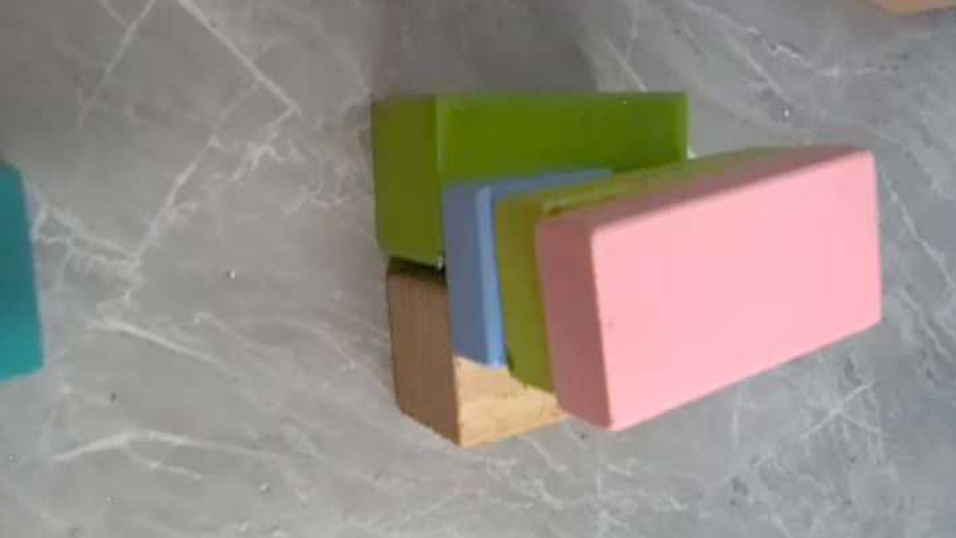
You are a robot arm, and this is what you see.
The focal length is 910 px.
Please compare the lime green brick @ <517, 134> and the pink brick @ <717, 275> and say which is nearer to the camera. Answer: The pink brick.
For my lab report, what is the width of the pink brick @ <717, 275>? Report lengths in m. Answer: 0.031 meters.
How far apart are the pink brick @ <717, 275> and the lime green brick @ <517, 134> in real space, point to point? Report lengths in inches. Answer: 2.0 inches.
